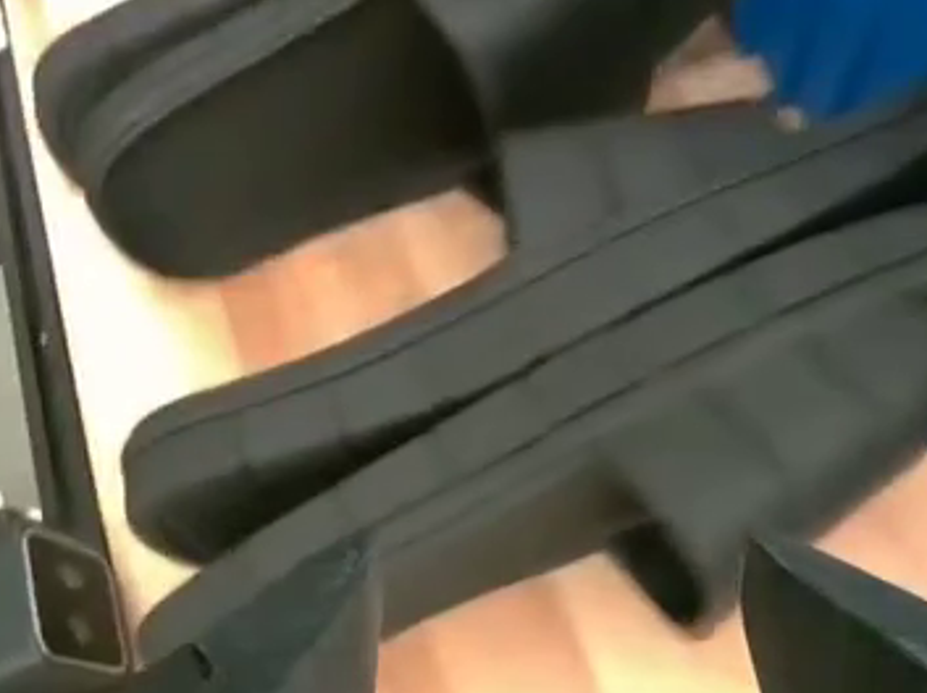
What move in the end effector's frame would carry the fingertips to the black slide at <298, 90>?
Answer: left 7.9 centimetres, up 5.8 centimetres, forward 21.1 centimetres
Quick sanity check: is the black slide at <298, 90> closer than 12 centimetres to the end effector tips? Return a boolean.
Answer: false
